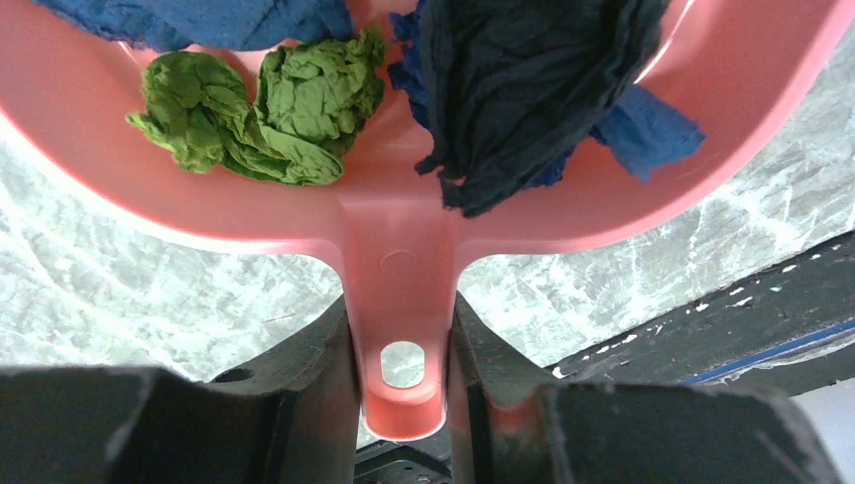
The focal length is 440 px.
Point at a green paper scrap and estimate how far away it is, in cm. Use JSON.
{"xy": [280, 140], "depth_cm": 9.6}
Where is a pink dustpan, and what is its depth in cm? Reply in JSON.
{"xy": [746, 49], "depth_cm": 7.9}
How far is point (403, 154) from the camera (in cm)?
11.6
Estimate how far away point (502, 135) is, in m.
0.083
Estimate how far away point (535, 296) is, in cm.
20.8
